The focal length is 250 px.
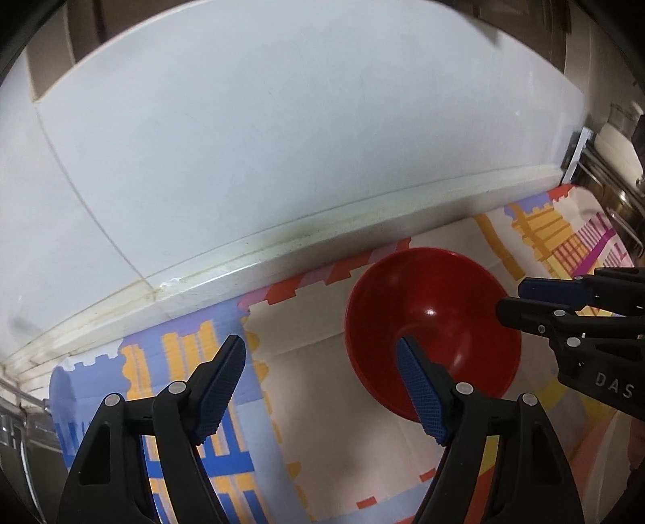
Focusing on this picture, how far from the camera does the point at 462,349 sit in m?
0.16

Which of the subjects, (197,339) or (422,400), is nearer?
(422,400)

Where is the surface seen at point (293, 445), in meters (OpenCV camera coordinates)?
(-0.019, 0.127, 0.150)

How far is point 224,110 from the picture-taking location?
116 millimetres

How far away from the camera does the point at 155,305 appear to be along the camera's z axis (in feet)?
0.63

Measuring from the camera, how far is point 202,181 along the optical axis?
0.14 metres

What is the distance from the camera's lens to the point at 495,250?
0.23m

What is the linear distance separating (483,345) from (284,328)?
0.16m

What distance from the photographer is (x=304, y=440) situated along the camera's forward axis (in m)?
0.15

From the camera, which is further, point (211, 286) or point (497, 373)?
point (211, 286)

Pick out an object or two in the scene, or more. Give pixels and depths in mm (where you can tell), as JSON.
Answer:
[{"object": "rack", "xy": [610, 173]}, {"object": "white tiled wall", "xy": [302, 141], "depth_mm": 152}, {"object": "red bowl", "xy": [433, 319], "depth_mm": 179}]

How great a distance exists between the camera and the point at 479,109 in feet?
0.54

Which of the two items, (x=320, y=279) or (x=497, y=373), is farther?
(x=320, y=279)

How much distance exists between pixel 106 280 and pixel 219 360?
0.17 meters

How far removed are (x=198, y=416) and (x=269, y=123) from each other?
0.516ft

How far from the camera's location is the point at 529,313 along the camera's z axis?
9.6 centimetres

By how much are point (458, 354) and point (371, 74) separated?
213 millimetres

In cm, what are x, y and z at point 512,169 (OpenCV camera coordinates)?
(27.6, -14.9, 25.1)
